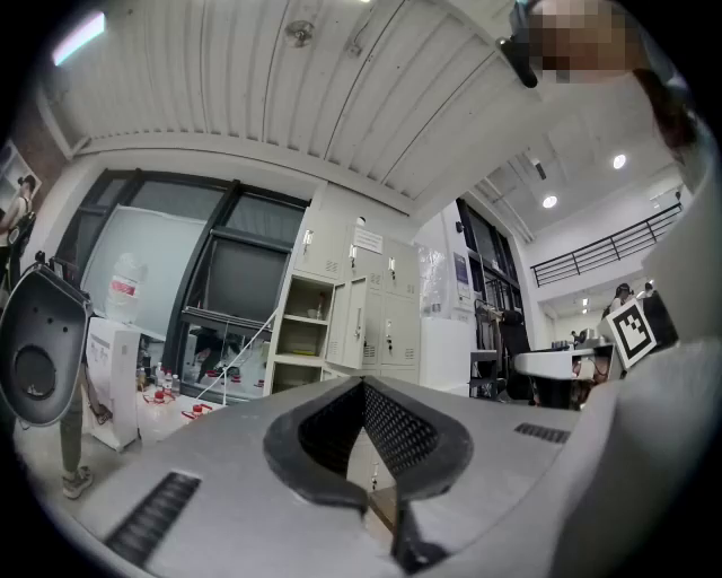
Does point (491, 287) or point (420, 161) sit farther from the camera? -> point (491, 287)
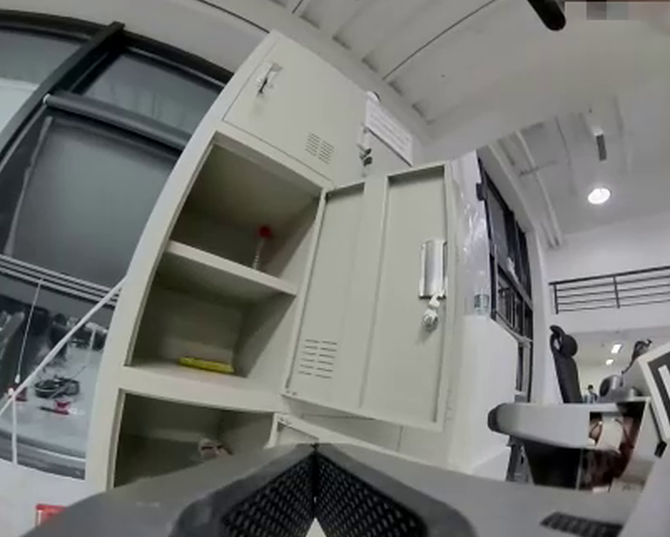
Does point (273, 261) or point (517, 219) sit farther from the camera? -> point (517, 219)
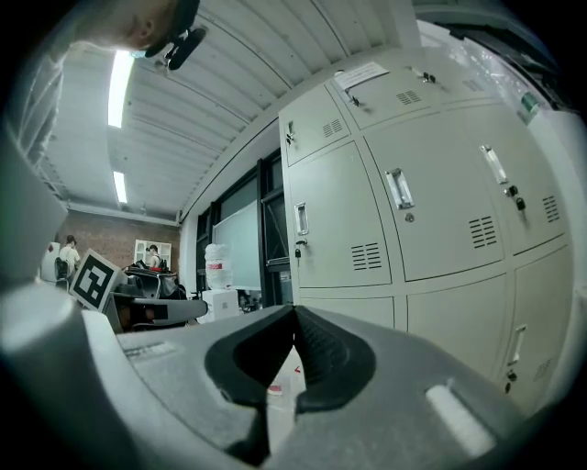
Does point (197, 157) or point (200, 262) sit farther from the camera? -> point (200, 262)
